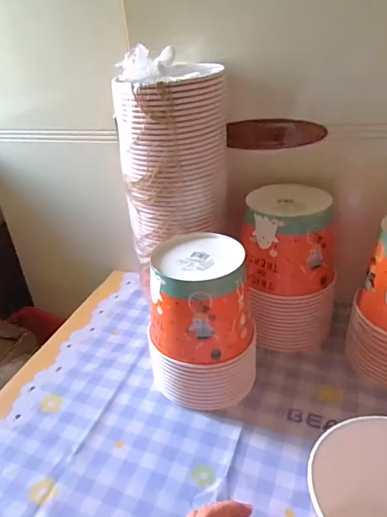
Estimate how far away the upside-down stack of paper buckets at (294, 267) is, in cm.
69.8
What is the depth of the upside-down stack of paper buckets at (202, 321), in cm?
61.9
